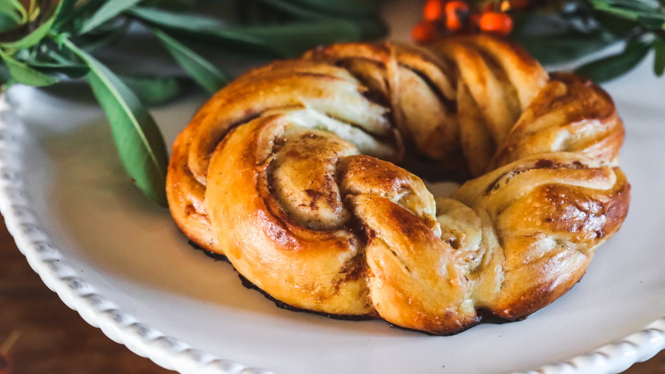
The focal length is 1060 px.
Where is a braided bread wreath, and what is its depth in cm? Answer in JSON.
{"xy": [375, 212], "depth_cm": 26.3}
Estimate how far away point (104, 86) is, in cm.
31.0
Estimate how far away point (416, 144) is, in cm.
30.9
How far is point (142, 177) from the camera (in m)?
0.297
